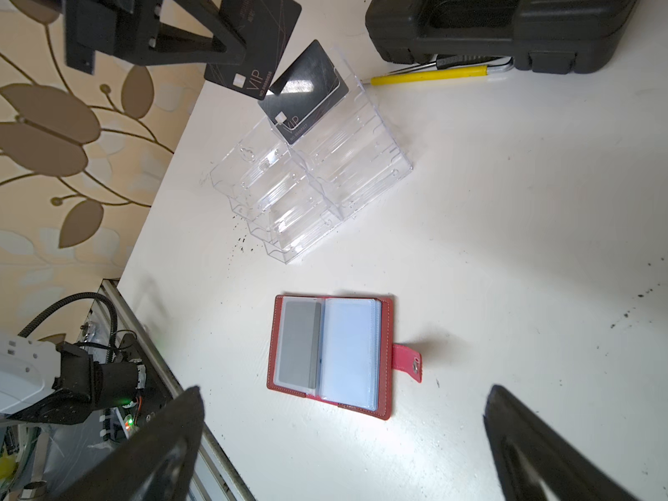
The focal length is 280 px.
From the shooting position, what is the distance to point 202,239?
0.481 metres

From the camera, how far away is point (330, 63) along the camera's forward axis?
0.874ft

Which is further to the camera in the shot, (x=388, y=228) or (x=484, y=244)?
(x=388, y=228)

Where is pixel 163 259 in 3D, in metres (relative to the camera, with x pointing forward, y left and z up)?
(0.542, 0.325, -0.016)

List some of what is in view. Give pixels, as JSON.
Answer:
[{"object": "clear tray", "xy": [322, 181]}]

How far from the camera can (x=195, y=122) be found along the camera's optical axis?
1.930ft

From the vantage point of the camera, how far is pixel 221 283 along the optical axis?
0.428 metres

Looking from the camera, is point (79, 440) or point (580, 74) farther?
point (79, 440)

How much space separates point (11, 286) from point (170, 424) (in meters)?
0.799

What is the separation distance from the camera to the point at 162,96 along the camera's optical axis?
0.656m

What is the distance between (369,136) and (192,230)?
0.353 meters

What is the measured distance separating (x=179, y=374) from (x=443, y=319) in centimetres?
40.5

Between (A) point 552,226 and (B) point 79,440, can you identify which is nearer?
(A) point 552,226

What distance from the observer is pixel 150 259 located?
56.8 cm

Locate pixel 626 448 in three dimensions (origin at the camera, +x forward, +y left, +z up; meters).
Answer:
(0.178, -0.188, -0.119)

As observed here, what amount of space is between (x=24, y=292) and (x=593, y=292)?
938 millimetres

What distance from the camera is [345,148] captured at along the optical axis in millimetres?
354

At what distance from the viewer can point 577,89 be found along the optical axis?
0.767 ft
